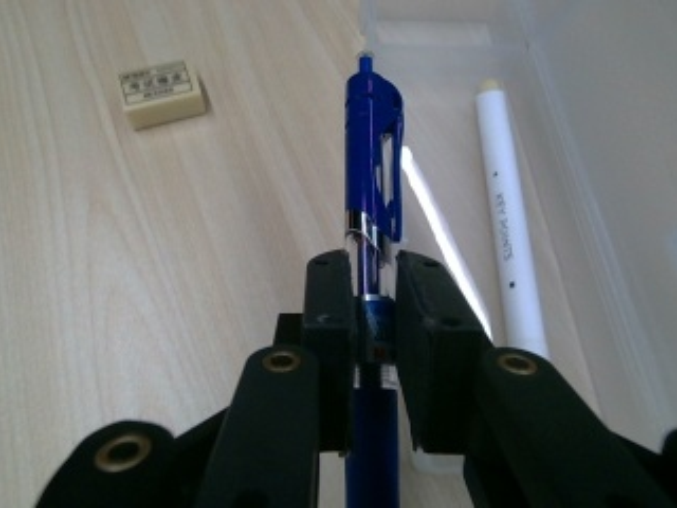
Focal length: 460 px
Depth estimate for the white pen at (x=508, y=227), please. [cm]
17.4 cm from the camera.
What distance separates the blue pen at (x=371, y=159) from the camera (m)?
It's about 0.105 m away.
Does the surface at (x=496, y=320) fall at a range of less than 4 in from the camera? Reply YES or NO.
NO.
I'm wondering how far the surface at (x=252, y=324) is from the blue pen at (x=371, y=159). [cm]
About 8.2 cm, straight-line.
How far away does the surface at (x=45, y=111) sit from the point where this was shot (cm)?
Depth: 19.1 cm.
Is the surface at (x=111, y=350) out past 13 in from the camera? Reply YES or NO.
NO.
